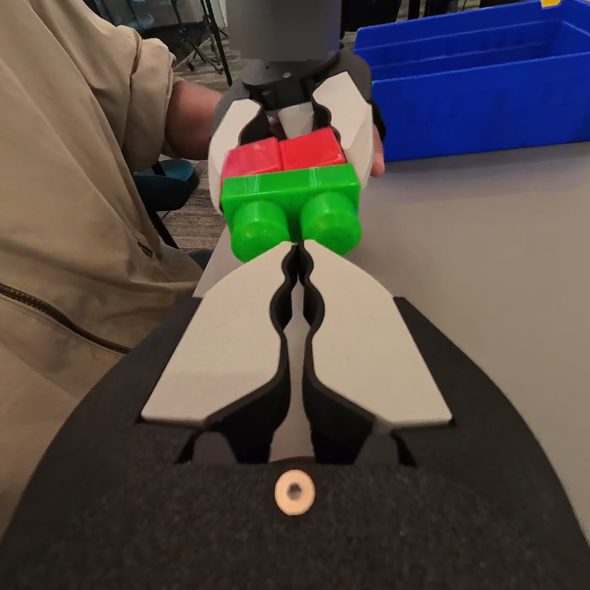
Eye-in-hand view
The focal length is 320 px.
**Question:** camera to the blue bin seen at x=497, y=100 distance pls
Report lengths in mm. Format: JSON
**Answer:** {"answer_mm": 327}

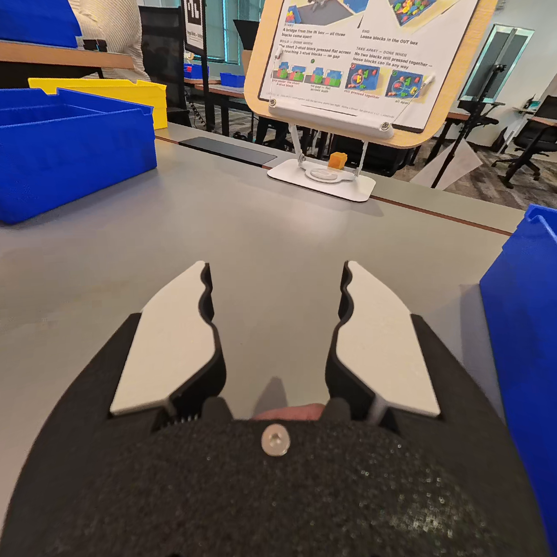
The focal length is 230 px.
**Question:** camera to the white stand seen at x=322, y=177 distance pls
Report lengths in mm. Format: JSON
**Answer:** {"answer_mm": 516}

